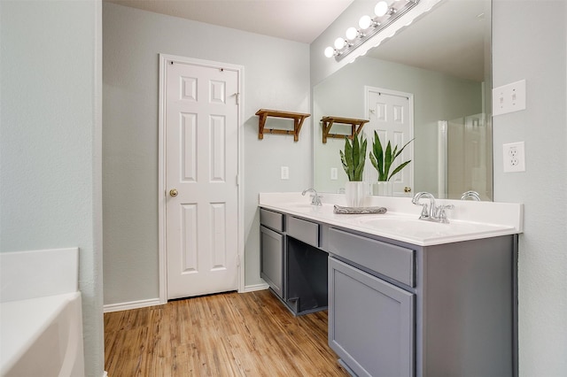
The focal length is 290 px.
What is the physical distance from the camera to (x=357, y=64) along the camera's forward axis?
6.95ft

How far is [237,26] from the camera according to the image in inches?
97.7

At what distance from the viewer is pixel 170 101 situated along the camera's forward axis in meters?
2.32

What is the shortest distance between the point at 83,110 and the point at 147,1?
57.2 inches

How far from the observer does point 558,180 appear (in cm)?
104

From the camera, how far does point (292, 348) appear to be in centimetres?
167

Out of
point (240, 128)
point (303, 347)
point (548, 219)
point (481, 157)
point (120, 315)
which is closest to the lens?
point (548, 219)

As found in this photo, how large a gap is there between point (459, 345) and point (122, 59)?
267cm

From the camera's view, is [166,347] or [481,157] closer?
[481,157]

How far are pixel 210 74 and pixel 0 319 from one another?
2.08 metres

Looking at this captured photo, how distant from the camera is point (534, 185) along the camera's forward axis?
3.62 feet

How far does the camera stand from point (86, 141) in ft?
3.83

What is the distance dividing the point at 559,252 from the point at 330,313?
3.16 feet

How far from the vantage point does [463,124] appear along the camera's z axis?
1374 mm

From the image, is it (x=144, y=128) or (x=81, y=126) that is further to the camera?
(x=144, y=128)

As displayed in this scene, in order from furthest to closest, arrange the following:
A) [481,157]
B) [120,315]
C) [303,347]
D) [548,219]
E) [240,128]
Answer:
1. [240,128]
2. [120,315]
3. [303,347]
4. [481,157]
5. [548,219]

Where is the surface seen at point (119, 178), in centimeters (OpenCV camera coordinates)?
(-124, -8, 219)

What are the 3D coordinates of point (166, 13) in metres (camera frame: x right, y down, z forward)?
(-0.92, -1.38, 2.28)

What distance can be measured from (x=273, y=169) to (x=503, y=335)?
195 cm

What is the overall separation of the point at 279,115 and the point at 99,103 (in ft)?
4.97

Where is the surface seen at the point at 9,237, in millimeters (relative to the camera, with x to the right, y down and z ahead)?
(-1017, 182, 1073)

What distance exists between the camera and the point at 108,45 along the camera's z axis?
7.07 ft

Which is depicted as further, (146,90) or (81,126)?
(146,90)
